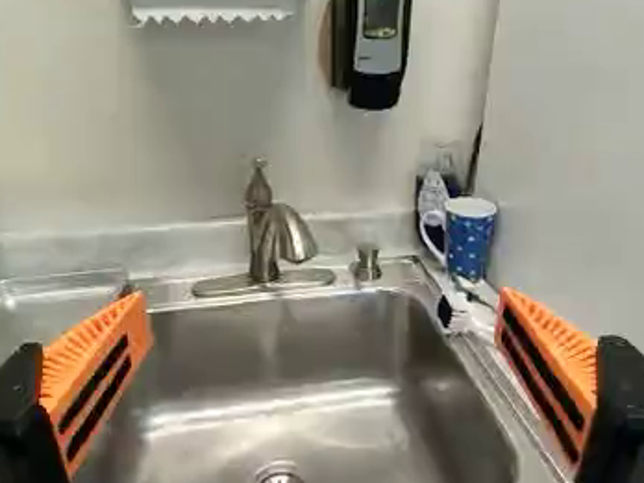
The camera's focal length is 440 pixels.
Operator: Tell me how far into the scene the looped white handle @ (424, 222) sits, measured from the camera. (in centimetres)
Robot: Approx. 85.9 centimetres.
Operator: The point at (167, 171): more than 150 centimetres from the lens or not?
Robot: Nope.
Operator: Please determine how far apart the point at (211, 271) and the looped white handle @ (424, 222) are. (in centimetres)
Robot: Approx. 42.3 centimetres.
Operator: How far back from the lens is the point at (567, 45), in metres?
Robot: Approx. 0.570 metres.
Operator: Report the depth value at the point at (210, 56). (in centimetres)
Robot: Approx. 72.8 centimetres.
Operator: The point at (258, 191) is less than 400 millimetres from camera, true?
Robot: Nope.
